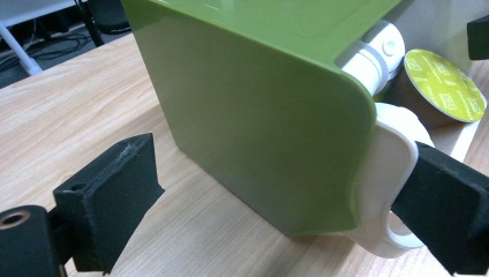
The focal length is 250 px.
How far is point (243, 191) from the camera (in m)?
0.17
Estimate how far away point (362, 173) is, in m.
0.08
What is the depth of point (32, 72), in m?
1.40
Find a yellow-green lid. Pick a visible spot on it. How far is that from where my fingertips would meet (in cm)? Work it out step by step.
Where the fingertips would meet: pixel (265, 155), depth ≈ 11.4 cm
Yellow-green lid: pixel (443, 84), depth ≈ 15.2 cm
Ahead = object depth - fingertip depth = 15.2 - 11.4 = 3.8 cm
Right of the fingertips ≈ 11.2 cm
Down from the fingertips ≈ -4.1 cm
Total distance = sqrt(ahead^2 + right^2 + down^2) = sqrt(3.8^2 + 11.2^2 + (-4.1)^2) = 12.5 cm
